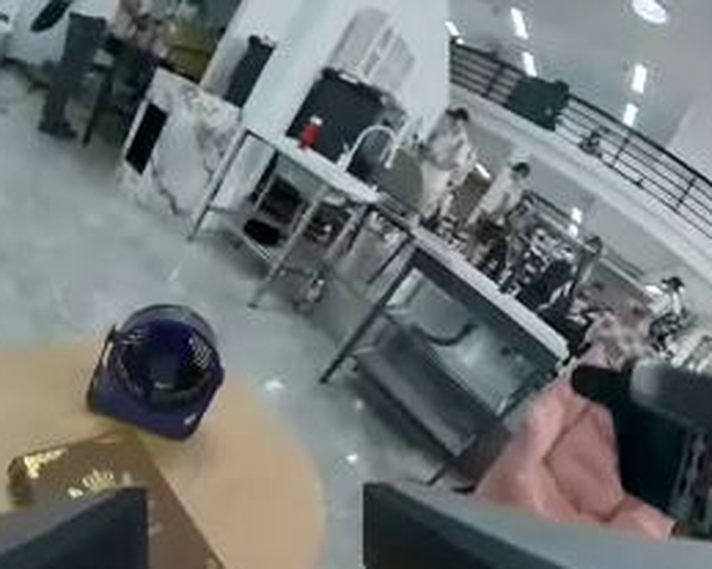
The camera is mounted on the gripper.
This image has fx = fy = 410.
> Tell me if the spot at pixel column 235, row 218 is beyond 350 cm from the camera. (Y/N)
N.
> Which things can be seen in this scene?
Fan, brown book, round table, metal-legged tables, faucet, red bottle, pink cloth, railing, people
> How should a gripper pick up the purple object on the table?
Grip its outer casing, avoiding the blades
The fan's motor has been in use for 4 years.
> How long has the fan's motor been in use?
4 years
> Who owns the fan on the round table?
The photo can't show who owns the fan.
